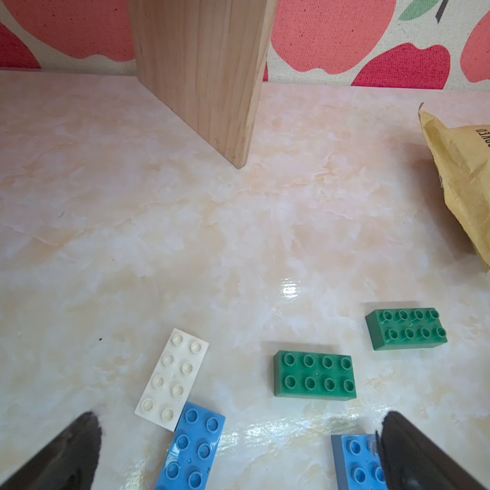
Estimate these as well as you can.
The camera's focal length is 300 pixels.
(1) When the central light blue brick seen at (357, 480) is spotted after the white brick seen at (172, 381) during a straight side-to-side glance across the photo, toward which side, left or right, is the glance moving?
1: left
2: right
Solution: 2: right
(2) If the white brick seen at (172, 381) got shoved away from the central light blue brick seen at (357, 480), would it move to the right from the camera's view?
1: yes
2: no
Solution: 2: no
